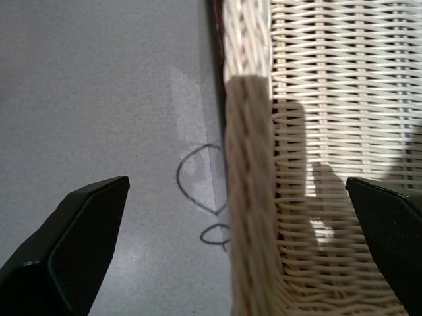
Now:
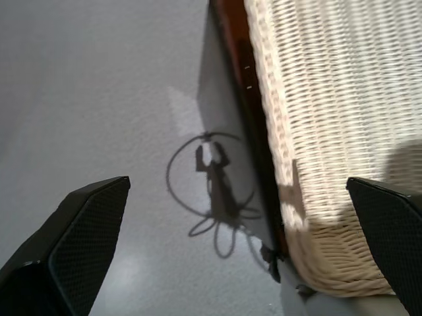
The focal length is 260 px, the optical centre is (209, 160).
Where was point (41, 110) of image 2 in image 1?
[36, 80]
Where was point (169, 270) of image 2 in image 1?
[147, 273]
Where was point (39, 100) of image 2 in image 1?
[35, 69]
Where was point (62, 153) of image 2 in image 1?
[51, 129]
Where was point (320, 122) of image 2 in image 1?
[327, 107]
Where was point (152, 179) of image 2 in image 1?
[141, 169]
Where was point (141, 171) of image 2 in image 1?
[130, 158]
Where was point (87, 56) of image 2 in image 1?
[88, 25]
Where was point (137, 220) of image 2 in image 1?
hidden
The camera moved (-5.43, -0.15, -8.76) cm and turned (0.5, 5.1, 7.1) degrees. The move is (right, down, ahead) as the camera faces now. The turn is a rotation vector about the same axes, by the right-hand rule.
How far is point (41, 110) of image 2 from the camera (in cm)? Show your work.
In image 1: (36, 80)
Lens distortion: small
With the camera's turn undone = (36, 80) rotated by (-0.5, -5.1, -7.1) degrees = (-8, 102)
Shift in x = -8 - 41 = -49 px
Pixels from centre = -8 - 209 = -217 px
Depth = (focal length * move right - pixels from centre * move ahead) / shift = (260 * (-5.43) - (-217) * (-8.76)) / (-49) = (-1411.8 - 1900.92) / (-49) = -3312.72 / (-49) = 67.6 cm
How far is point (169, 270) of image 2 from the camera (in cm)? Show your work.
In image 1: (147, 273)
Lens distortion: small
With the camera's turn undone = (147, 273) rotated by (-0.5, -5.1, -7.1) degrees = (137, 287)
Shift in x = 137 - 169 = -32 px
Pixels from centre = 137 - 209 = -72 px
Depth = (focal length * move right - pixels from centre * move ahead) / shift = (260 * (-5.43) - (-72) * (-8.76)) / (-32) = (-1411.8 - 630.72) / (-32) = -2042.52 / (-32) = 63.8 cm
